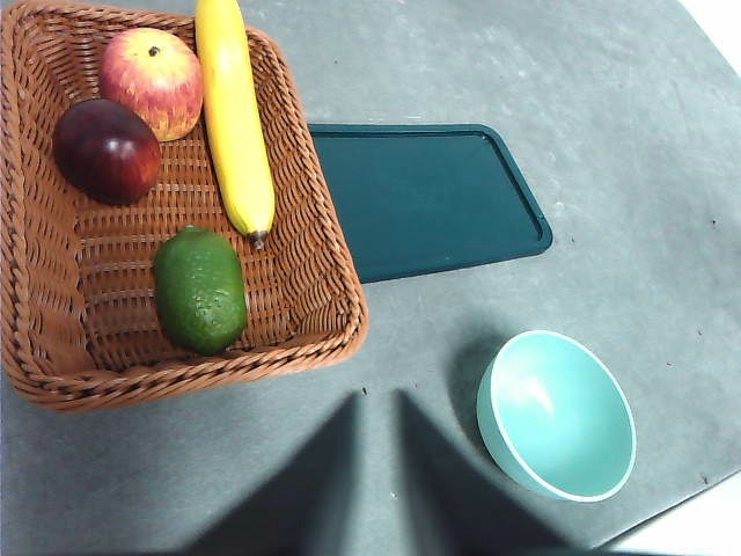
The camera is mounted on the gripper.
(1) Which is nearer to bumping into the top border of the picture: the avocado located at x=202, y=290 or the dark red fruit located at x=107, y=151?
Solution: the dark red fruit
(2) For the shortest reach from an image edge to the banana located at x=234, y=115, should the arm enter from the right or left edge?
Solution: left
(3) Does a band rising from the image's bottom edge touch the banana located at x=234, y=115 before it touches the avocado located at x=202, y=290?
Solution: no
(4) Which side of the dark red fruit located at x=107, y=151 is the midpoint between the dark red fruit located at x=107, y=151 and the banana located at x=234, y=115, left or right?
Solution: right
